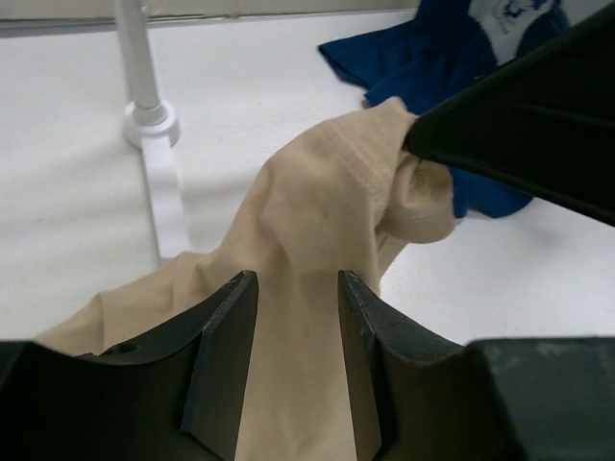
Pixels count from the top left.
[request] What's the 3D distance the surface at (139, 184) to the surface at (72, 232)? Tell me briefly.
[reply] About 81 mm apart.
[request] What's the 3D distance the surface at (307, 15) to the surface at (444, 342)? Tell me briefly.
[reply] About 639 mm apart.
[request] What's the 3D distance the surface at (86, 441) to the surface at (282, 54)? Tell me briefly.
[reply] About 572 mm apart.
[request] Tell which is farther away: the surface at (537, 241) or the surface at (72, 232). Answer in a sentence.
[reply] The surface at (537, 241) is the farther one.
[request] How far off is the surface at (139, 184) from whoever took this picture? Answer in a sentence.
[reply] It's roughly 401 mm from the lens.
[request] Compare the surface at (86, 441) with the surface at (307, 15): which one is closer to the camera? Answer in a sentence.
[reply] That would be the surface at (86, 441).
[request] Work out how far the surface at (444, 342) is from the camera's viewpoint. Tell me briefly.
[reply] 77 mm, roughly.
